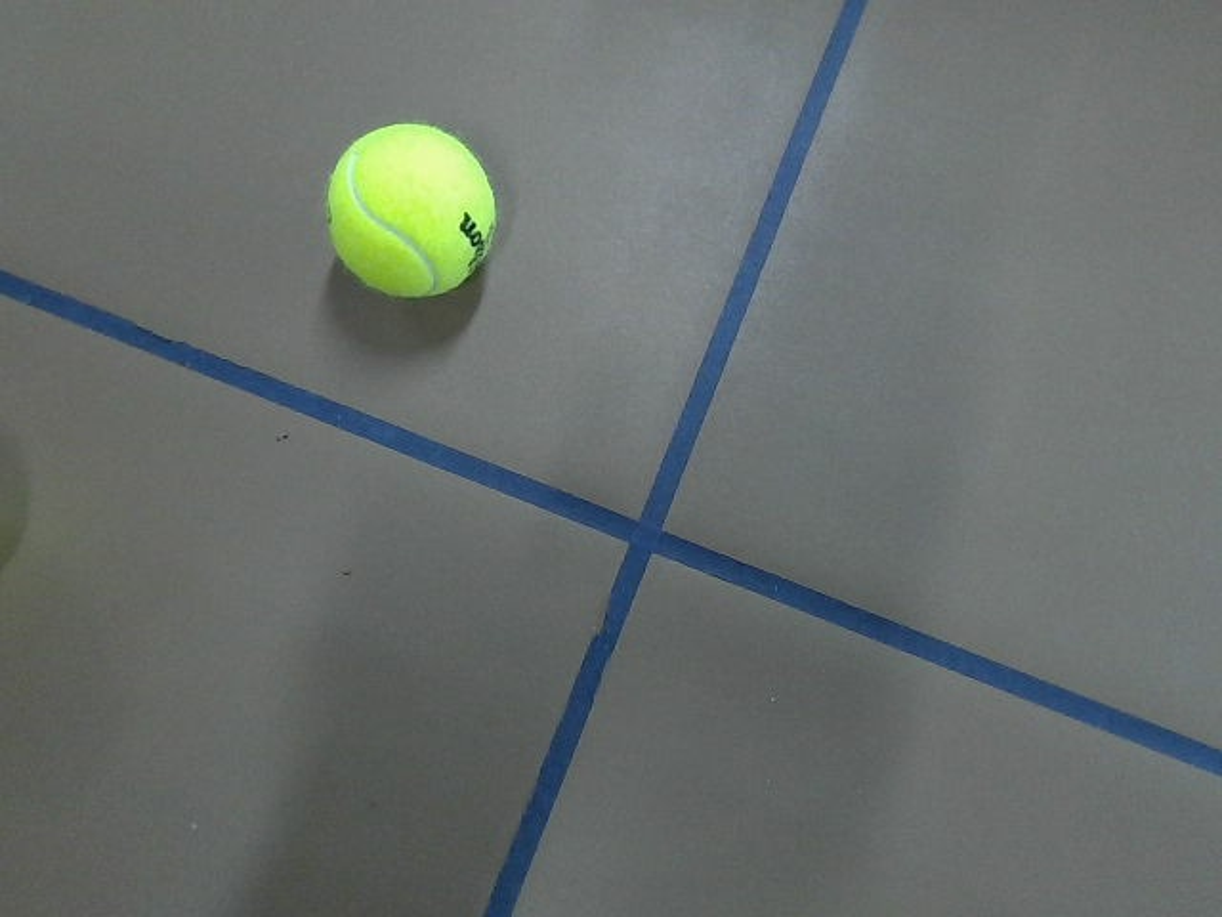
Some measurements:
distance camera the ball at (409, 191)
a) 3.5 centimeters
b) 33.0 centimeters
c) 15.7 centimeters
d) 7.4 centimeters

b) 33.0 centimeters

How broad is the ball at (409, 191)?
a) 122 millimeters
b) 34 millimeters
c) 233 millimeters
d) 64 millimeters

d) 64 millimeters

